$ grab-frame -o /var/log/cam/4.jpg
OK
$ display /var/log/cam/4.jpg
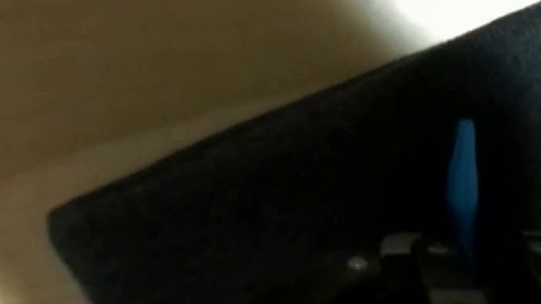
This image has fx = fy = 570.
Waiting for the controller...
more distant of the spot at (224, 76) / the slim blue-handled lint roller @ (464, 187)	The spot at (224, 76).
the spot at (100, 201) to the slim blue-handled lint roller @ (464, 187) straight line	10 centimeters.
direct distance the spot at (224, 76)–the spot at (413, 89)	6 centimeters.
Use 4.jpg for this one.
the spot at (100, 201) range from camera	17 centimeters.
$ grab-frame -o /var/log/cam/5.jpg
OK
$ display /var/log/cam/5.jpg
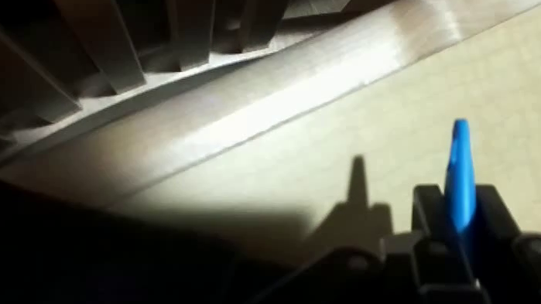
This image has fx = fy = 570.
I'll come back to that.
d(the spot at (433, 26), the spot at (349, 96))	5 centimeters.
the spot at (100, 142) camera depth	21 centimeters.
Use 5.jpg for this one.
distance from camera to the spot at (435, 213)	14 centimeters.
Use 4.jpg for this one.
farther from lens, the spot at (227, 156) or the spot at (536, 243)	The spot at (227, 156).
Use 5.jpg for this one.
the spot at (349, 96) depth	22 centimeters.
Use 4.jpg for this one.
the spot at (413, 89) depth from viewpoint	16 centimeters.
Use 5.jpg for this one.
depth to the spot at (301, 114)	22 centimeters.
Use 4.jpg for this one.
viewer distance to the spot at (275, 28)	18 centimeters.
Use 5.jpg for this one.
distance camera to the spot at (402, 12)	23 centimeters.
